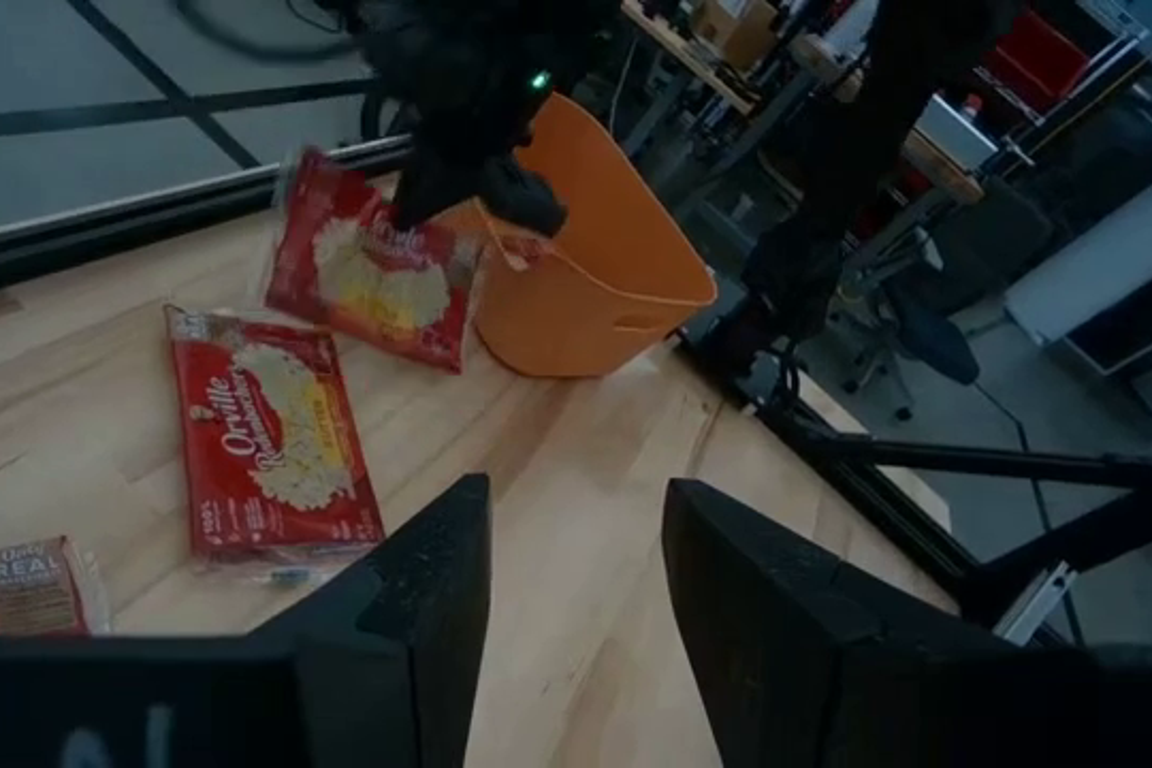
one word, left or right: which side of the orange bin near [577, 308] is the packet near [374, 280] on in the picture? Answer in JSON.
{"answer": "left"}

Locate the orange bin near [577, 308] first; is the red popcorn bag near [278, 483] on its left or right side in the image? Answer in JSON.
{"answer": "left"}

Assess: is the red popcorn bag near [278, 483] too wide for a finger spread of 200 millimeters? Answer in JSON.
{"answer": false}

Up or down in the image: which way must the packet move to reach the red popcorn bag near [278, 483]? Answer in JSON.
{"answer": "down"}

